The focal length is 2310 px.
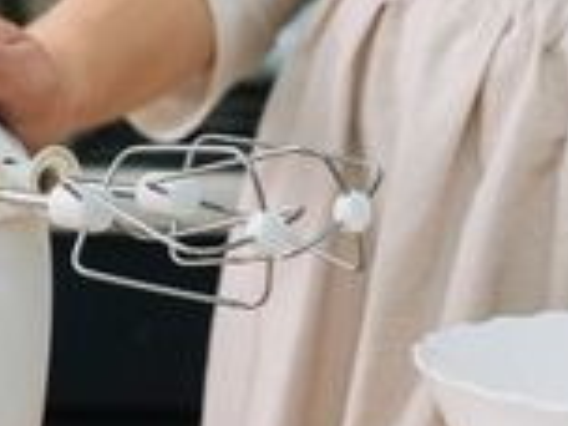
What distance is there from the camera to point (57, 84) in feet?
3.02

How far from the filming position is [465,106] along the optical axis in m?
1.03

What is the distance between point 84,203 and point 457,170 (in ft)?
1.11

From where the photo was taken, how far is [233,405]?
1.15 m

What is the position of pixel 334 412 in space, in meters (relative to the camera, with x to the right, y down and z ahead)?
(0.02, 0.10, 1.11)

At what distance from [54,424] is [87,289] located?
4.5 inches

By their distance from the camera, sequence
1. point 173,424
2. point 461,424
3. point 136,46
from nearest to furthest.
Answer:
point 461,424, point 136,46, point 173,424

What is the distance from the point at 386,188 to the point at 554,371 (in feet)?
0.77

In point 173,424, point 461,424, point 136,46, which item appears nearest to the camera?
point 461,424

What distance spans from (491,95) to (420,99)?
37 mm

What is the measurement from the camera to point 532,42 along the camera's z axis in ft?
3.34

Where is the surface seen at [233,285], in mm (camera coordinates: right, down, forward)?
(-25, 36, 1151)

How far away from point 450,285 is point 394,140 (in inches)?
3.0

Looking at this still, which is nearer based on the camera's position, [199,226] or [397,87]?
[199,226]

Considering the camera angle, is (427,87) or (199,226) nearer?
(199,226)

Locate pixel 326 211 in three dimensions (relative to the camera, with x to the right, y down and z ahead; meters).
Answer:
(0.02, 0.00, 1.04)

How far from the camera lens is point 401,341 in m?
1.05

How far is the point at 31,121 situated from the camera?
2.99ft

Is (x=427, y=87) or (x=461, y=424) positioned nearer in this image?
(x=461, y=424)

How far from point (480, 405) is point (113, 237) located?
1113 millimetres

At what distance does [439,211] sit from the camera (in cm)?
104

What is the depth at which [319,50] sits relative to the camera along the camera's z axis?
111 centimetres

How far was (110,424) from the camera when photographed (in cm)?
184
